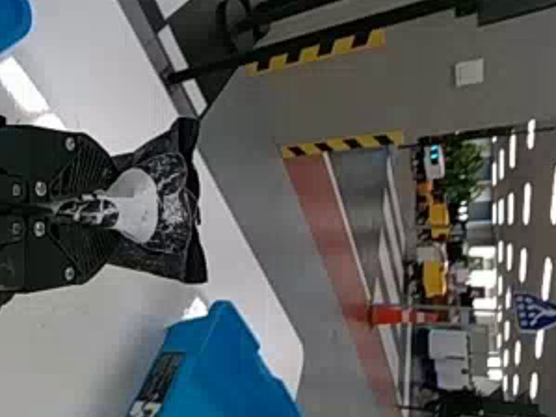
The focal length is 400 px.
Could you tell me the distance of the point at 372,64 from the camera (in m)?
2.224

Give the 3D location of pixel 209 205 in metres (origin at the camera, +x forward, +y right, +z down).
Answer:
(0.563, -0.098, -0.004)

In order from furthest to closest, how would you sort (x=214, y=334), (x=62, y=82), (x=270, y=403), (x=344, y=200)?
(x=344, y=200), (x=270, y=403), (x=214, y=334), (x=62, y=82)

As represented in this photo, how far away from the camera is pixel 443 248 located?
8.642 m

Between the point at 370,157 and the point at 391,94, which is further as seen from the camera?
the point at 370,157

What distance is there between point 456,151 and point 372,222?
4422 millimetres

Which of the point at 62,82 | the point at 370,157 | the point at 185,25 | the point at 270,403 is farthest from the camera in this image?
the point at 370,157

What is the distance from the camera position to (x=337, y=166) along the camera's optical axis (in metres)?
4.153

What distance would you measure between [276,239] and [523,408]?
6631 mm

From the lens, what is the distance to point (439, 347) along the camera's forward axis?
7.965m

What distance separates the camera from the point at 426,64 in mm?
2158

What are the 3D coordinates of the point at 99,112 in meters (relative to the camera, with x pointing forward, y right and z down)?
(0.388, -0.179, -0.096)

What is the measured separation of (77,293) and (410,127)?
234.5cm

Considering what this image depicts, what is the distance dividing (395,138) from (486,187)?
7486mm

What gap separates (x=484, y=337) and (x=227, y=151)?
25.299 ft

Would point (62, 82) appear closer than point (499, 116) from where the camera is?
Yes

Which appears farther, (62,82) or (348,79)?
(348,79)

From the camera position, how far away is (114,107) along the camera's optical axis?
407 millimetres

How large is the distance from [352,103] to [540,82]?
0.921 meters

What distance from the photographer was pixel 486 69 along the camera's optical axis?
83.03 inches

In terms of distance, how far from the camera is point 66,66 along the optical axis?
35.4 cm

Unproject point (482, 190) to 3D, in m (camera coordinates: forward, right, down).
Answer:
(9.002, 4.374, -0.380)

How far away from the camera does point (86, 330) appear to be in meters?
0.360
